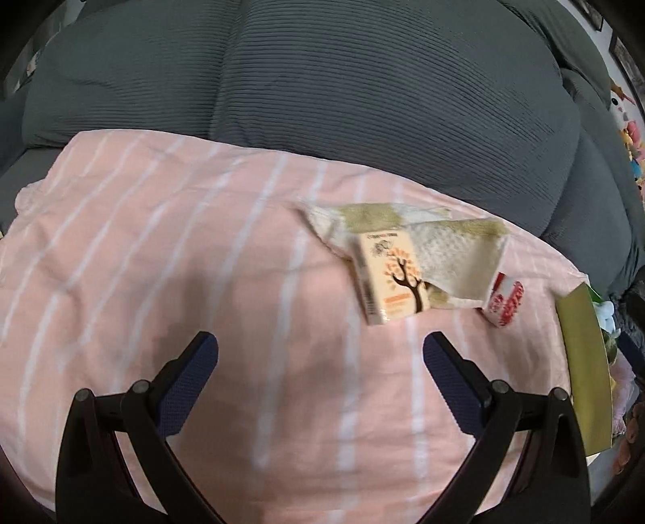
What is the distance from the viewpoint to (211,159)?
28.5cm

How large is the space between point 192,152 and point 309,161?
0.165 metres

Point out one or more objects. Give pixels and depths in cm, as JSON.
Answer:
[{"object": "pink striped cloth", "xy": [201, 262], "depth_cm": 19.0}, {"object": "card label", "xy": [393, 277], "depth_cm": 18.2}, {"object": "grey sofa backrest", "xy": [322, 100], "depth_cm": 26.8}]

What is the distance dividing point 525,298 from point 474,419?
29.9 cm

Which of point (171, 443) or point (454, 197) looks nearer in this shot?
point (171, 443)

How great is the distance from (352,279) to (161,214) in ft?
0.657

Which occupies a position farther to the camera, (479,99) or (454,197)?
(454,197)

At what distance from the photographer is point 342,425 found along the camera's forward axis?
13.8 centimetres

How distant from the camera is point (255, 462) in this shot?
4.34 inches

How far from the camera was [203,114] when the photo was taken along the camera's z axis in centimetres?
28.3

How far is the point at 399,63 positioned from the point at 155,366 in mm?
394

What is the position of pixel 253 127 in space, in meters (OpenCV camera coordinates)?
(-0.096, -0.193, 0.298)

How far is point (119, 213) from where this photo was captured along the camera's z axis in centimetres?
19.5

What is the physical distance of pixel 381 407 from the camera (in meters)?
0.149

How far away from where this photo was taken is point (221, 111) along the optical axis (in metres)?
0.280

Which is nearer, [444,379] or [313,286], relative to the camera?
[444,379]

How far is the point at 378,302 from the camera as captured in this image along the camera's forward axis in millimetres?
177

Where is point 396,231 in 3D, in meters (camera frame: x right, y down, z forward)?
(0.062, -0.028, 0.197)
